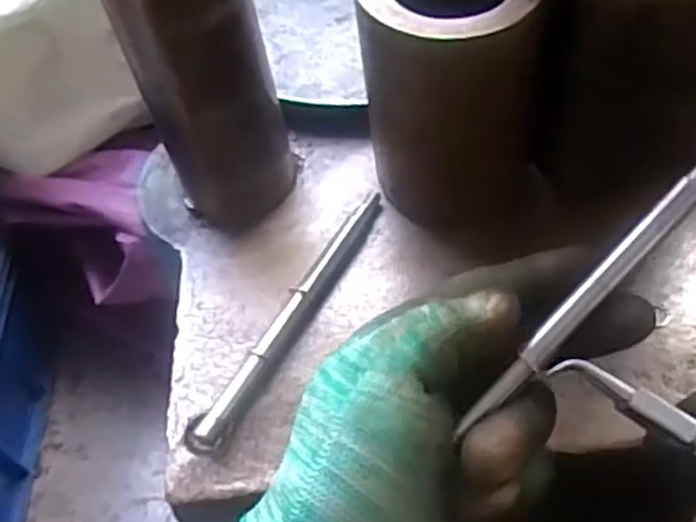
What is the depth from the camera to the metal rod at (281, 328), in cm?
42.2
